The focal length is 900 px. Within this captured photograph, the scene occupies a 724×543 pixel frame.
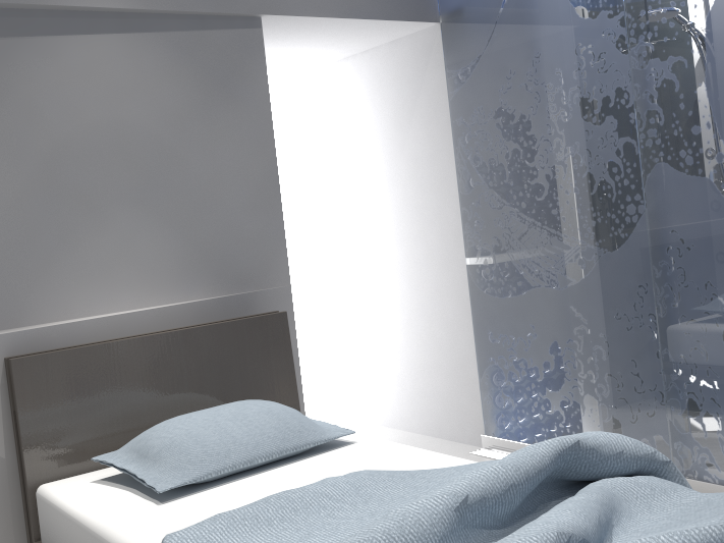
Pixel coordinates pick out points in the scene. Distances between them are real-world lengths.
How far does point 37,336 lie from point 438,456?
1.37 m

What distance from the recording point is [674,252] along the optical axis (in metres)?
3.28

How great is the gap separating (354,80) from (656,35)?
6.20 feet

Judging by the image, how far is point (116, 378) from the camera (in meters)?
3.02

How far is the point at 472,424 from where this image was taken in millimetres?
4358

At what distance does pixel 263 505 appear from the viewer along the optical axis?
211cm

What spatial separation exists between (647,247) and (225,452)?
1.75 meters

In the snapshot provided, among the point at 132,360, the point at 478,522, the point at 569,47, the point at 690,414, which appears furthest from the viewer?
the point at 569,47

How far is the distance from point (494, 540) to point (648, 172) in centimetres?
187

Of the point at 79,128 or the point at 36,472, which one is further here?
the point at 79,128

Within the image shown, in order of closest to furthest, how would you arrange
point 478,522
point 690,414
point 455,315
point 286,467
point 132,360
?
1. point 478,522
2. point 286,467
3. point 132,360
4. point 690,414
5. point 455,315

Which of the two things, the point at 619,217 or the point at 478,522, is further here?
the point at 619,217

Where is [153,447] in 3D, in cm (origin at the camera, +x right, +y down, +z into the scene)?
(-62, 52, 267)

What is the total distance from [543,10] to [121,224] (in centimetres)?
188

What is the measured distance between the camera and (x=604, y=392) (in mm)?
3660

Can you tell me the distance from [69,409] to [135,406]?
0.74 feet

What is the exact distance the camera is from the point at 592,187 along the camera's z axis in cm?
357

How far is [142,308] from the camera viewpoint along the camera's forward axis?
331 centimetres

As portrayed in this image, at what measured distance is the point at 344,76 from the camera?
4836 millimetres

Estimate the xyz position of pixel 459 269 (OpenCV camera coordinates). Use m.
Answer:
(0.46, -0.01, 4.29)

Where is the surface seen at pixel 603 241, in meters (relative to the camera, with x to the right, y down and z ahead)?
(0.94, -0.12, 3.56)

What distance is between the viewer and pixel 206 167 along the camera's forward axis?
11.4 ft

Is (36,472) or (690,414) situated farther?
(690,414)
